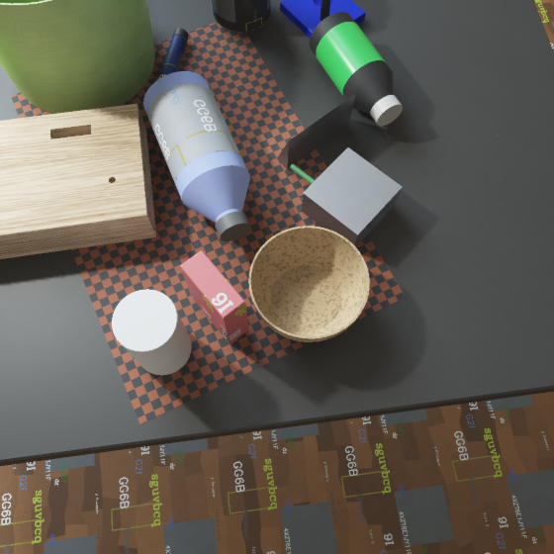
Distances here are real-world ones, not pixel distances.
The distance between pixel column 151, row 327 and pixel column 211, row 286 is 6 centimetres.
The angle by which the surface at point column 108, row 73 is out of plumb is 3°.
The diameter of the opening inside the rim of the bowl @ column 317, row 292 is 10 centimetres.
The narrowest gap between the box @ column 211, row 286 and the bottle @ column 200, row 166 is 3 centimetres.
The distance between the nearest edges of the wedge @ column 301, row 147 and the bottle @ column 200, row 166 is 4 centimetres.
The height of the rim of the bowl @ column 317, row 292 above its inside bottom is 4 centimetres.
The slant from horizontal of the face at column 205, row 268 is 0°.
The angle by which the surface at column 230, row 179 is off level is 41°.
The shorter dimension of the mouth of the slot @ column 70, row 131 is 1 centimetre.
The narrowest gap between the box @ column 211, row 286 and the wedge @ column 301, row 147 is 15 centimetres.
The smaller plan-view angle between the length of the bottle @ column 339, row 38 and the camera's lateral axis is 62°.
